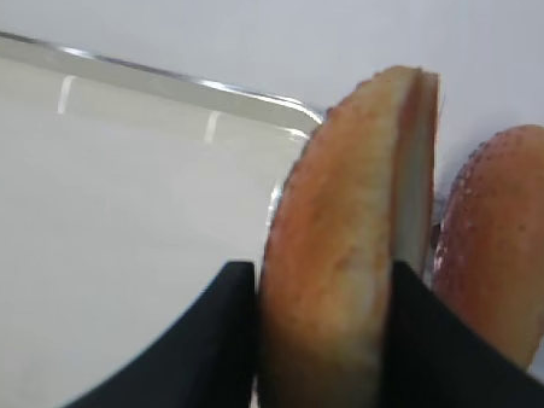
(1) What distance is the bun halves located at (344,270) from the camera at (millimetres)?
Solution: 94
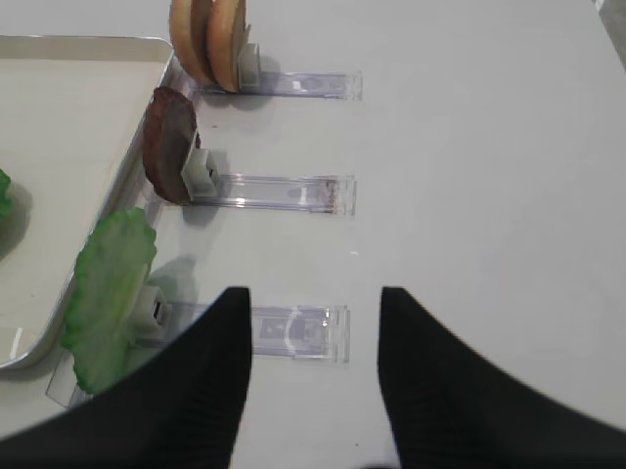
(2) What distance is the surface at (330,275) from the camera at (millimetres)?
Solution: 365
